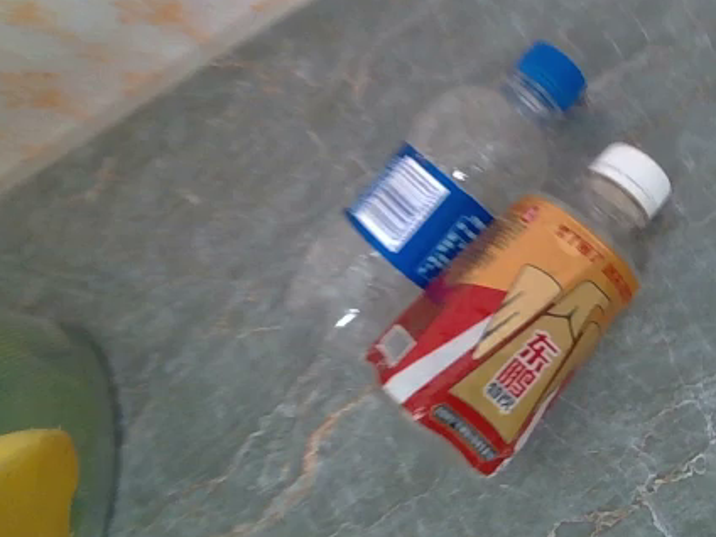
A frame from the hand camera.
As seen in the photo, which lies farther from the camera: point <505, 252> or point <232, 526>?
point <232, 526>
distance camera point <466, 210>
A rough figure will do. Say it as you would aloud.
two hundred sixty millimetres
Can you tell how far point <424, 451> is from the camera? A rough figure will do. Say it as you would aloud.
two hundred ninety-five millimetres
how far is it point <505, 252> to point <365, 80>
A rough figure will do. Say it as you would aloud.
one hundred seventy-eight millimetres
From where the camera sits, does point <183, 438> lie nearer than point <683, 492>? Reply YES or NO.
NO
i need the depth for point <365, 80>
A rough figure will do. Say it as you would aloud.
three hundred seventy-one millimetres
